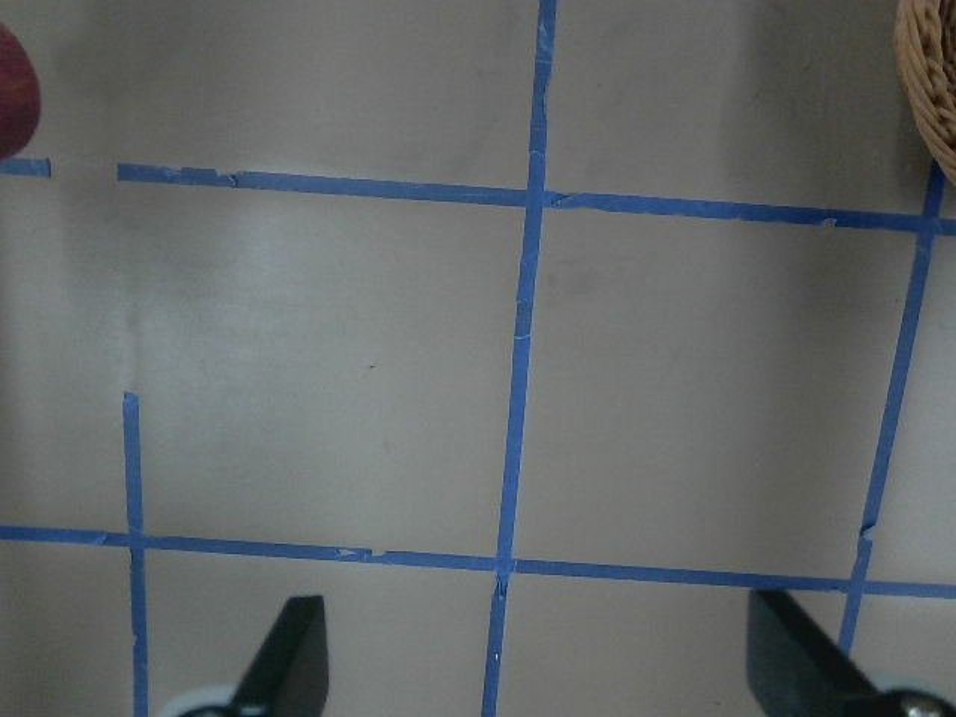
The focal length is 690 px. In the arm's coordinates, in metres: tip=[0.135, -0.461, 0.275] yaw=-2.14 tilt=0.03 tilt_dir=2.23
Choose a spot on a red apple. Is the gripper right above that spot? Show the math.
Red apple: at (18, 78)
Going straight down, the gripper lands at: (505, 387)
Offset right in the image ≈ -0.220 m
Offset up in the image ≈ 0.168 m
Image right, in the arm's axes = (cos(yaw), sin(yaw)) = (cos(-2.14), sin(-2.14)) = (-0.539, -0.842)
Image up, in the arm's axes = (-sin(yaw), cos(yaw)) = (0.842, -0.539)
Move = offset right · image right + offset up · image up = -0.220 · (-0.539, -0.842) + 0.168 · (0.842, -0.539) = (0.260, 0.095) m
Goal = tip + move = (0.135, -0.461) + (0.260, 0.095) = (0.395, -0.366) m
Distance to move = √(0.260² + 0.095²) = 0.277 m
Lined up (within 0.02 m)? 0.277 ≥ 0.02, so no
